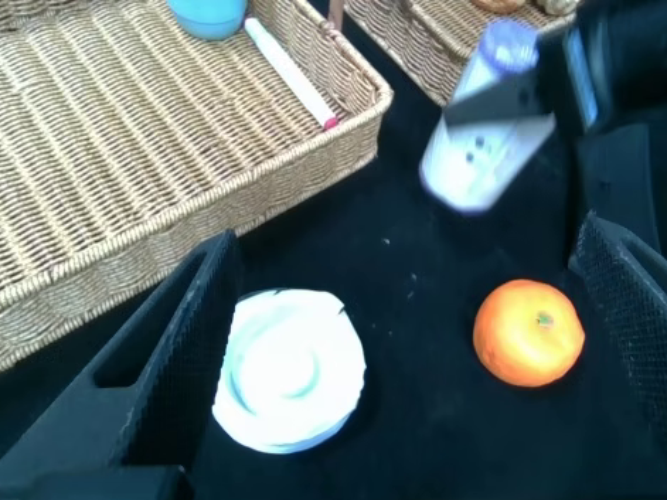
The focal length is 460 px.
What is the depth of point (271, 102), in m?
0.414
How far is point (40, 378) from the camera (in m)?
0.290
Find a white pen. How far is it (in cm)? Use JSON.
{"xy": [298, 82], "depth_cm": 41.8}
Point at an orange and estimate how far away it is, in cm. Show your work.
Position in the image: (527, 334)
Opposite edges: (481, 310), (577, 358)
Apparent span = √((577 − 481)² + (358 − 310)²) = 107 px
Actual span ≈ 7.1 cm
Distance = focal length × actual span / apparent span = 460 × 7.1 / 107 = 30.5 cm
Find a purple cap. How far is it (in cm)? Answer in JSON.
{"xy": [509, 50], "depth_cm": 26.0}
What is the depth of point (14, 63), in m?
0.386
